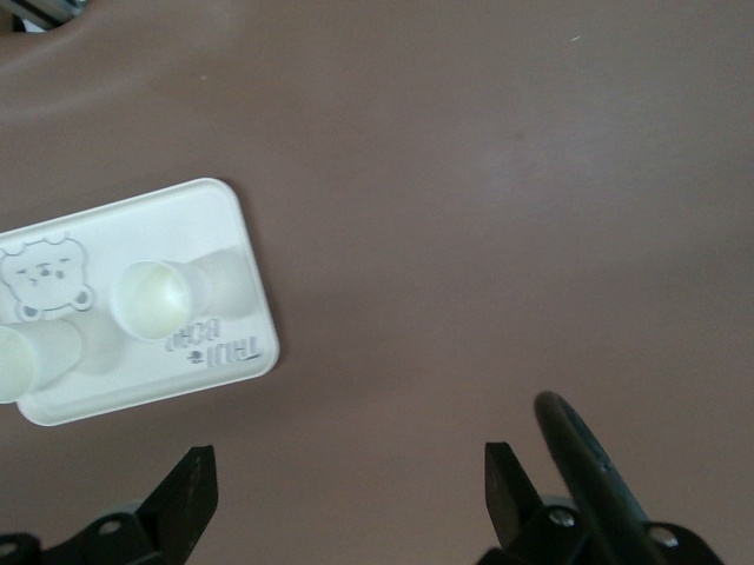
Measured sideways from the fingers, the position of the cup near x=156, y=294 is 0.215 m left.
The distance from the camera to the cup near x=156, y=294 is 0.464 m.
From the hand camera's perspective, the cup near x=156, y=294 is offset from the gripper centerline by 0.014 m up.
